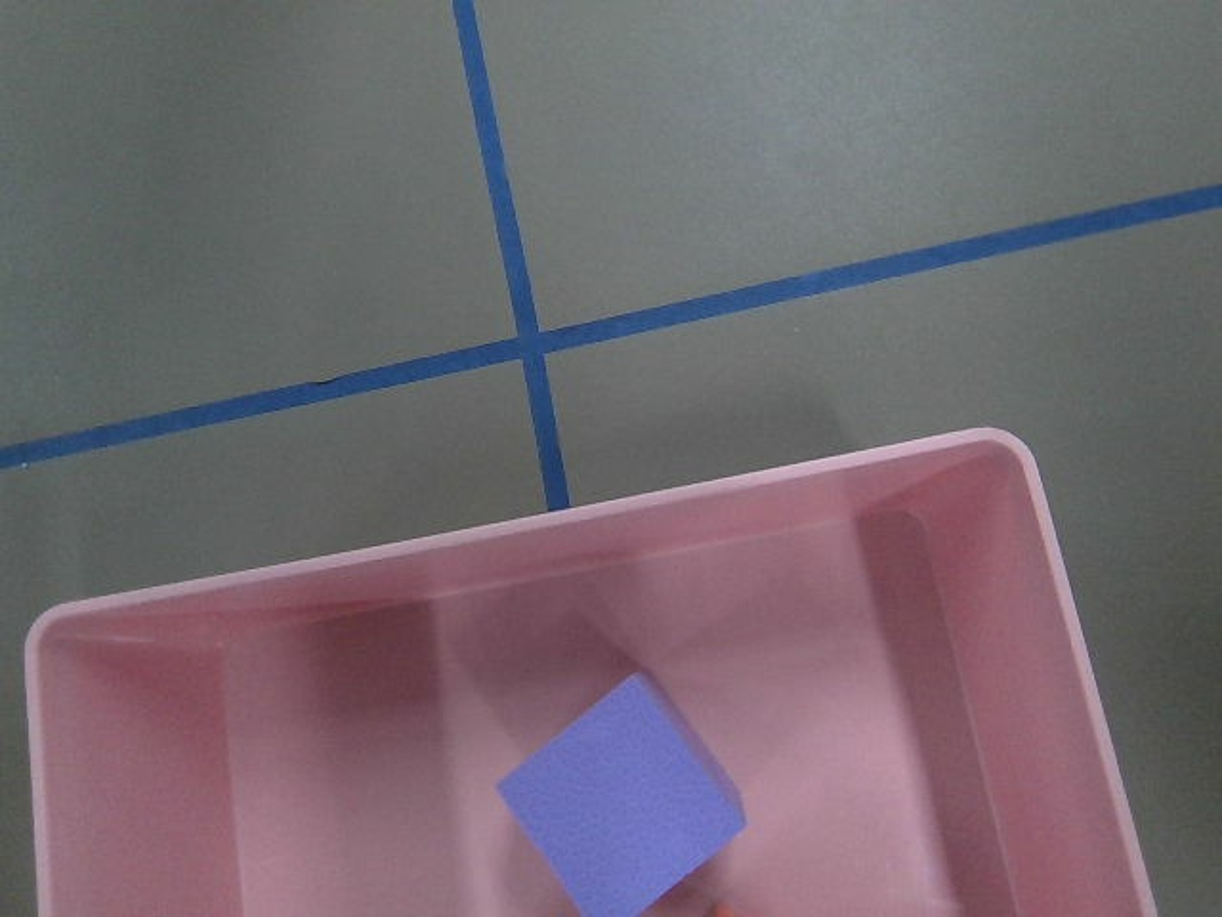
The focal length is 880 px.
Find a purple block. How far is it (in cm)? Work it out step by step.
Position in the image: (625, 801)
Edges: (550, 861), (699, 743)
Apparent span = sqrt((699 - 550)^2 + (861 - 743)^2) = 190 px
Physical span ≈ 6.3 cm
Distance = focal length * physical span / apparent span = 880 * 6.3 / 190 = 29.2 cm
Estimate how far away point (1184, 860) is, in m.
0.333
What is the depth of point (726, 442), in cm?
38.0
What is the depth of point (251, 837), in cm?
36.7
